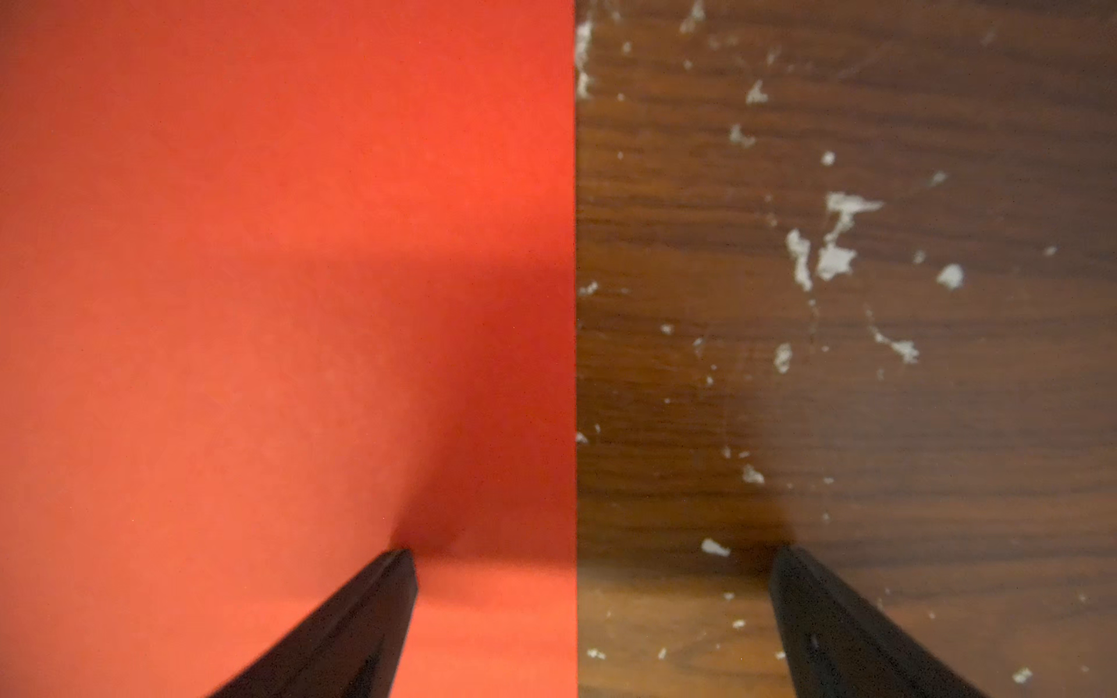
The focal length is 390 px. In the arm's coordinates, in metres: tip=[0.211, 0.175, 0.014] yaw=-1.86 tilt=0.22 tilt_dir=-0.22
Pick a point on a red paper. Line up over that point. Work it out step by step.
Red paper: at (271, 242)
Going straight down, the gripper lands at: (578, 558)
Gap right in the picture: about -0.062 m
Gap up in the picture: about 0.072 m
Picture right, in the arm's axes = (cos(yaw), sin(yaw)) = (cos(-1.86), sin(-1.86)) = (-0.285, -0.958)
Picture up, in the arm's axes = (-sin(yaw), cos(yaw)) = (0.958, -0.285)
Move = gap right * picture right + gap up * picture up = -0.062 * (-0.285, -0.958) + 0.072 * (0.958, -0.285) = (0.087, 0.039) m
Target = tip + move = (0.211, 0.175) + (0.087, 0.039) = (0.298, 0.214) m
Distance to move = sqrt(0.087^2 + 0.039^2) = 0.095 m
Lined up already (within 0.02 m)? 0.095 >= 0.02, so no
